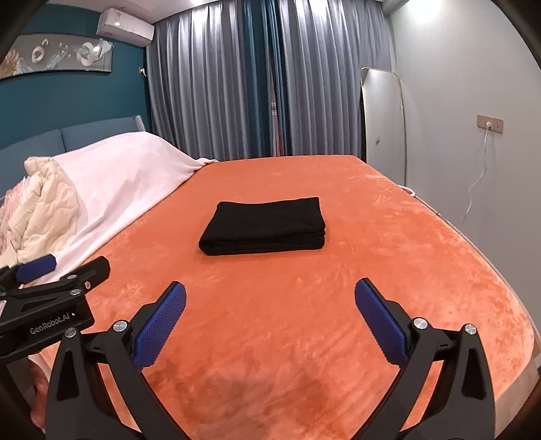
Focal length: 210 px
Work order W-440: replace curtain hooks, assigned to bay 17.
Give me the range from the camera to point 223,116. Use cm. Number only.

205.5

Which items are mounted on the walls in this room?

Air conditioner, framed picture, power socket

How much distance separates the camera from point 354,183, in cm? Number only.

90.7

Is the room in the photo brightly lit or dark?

Brightly lit

Check whether the distance from the camera to the orange bedspread located at 389,257 is below 60 cm. Answer yes or no.

Yes

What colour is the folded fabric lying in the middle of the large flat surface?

The folded fabric is black.

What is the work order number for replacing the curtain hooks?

The work order number is W-440.

How do point 153,246 and point 327,357 compare, which is closer to the camera?

point 327,357

